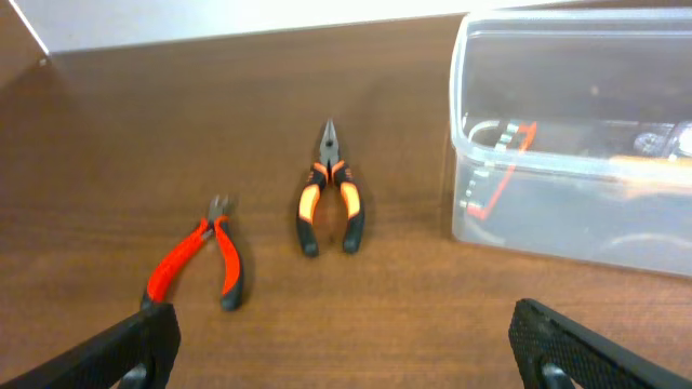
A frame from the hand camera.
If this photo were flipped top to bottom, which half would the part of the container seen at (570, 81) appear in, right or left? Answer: right
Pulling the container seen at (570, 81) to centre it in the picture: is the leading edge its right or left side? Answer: left
